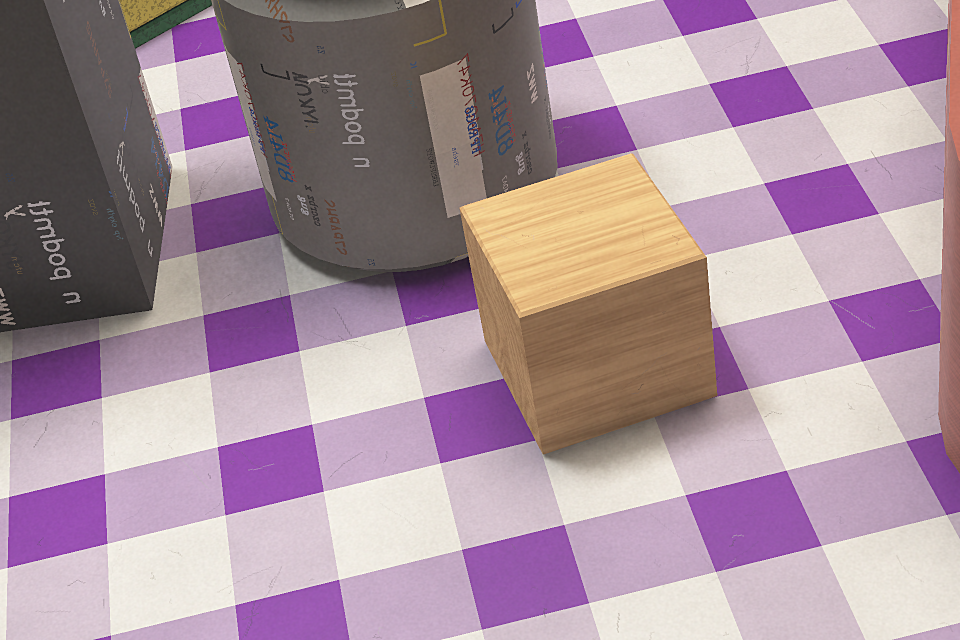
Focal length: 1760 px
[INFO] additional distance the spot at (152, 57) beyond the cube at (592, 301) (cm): 19
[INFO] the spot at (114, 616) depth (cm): 40
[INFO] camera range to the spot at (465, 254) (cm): 47
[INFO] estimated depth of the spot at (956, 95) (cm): 36
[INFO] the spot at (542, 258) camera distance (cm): 40
